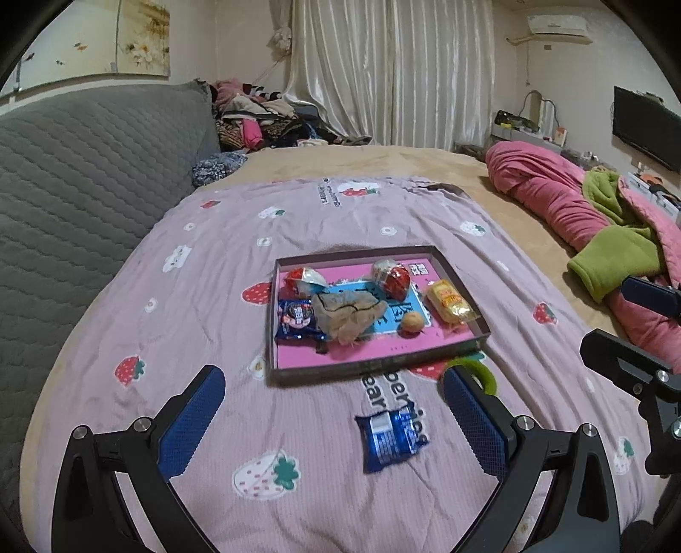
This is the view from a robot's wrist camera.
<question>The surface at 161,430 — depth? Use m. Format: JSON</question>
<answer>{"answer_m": 0.061}</answer>
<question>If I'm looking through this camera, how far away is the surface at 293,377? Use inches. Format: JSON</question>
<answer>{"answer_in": 12.5}</answer>
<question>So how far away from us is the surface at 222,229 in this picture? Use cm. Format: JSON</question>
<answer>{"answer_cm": 60.0}</answer>
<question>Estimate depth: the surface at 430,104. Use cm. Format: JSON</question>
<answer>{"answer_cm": 210.0}</answer>
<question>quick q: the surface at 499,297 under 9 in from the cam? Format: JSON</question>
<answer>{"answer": false}</answer>
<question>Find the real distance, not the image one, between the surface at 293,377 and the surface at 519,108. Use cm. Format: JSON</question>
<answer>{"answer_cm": 374.8}</answer>
